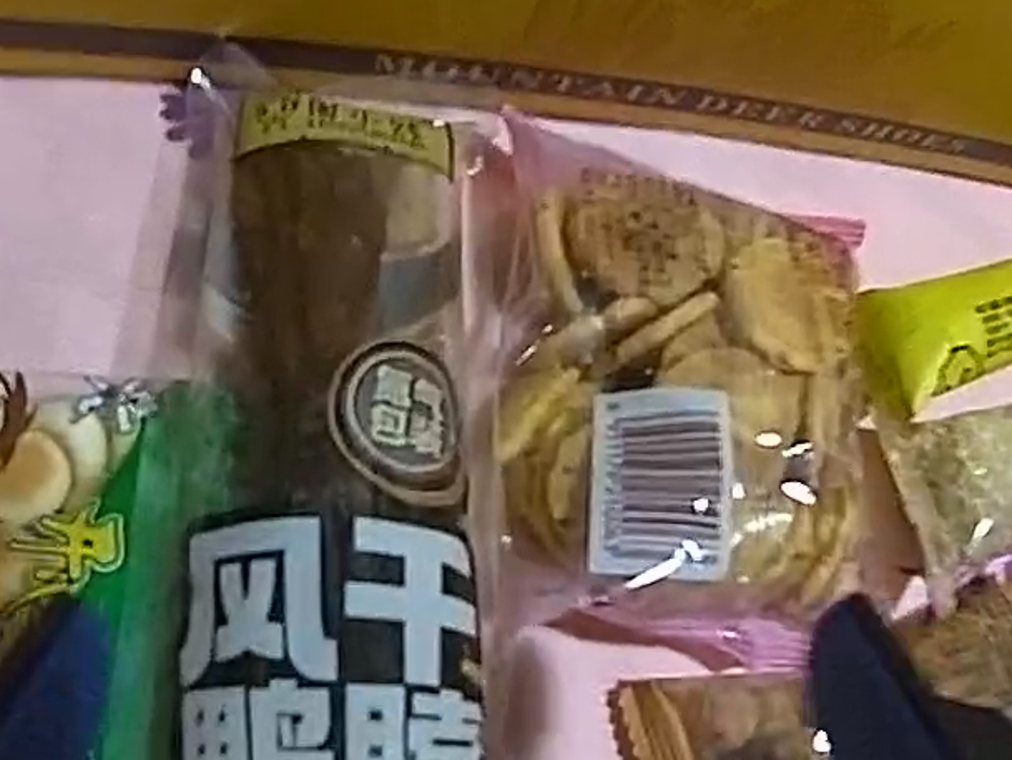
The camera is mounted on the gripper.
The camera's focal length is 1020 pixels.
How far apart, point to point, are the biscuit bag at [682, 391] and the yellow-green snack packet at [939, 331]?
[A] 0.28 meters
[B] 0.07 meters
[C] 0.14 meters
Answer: B
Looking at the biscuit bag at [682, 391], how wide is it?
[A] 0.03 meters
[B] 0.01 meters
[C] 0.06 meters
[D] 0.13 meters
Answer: C
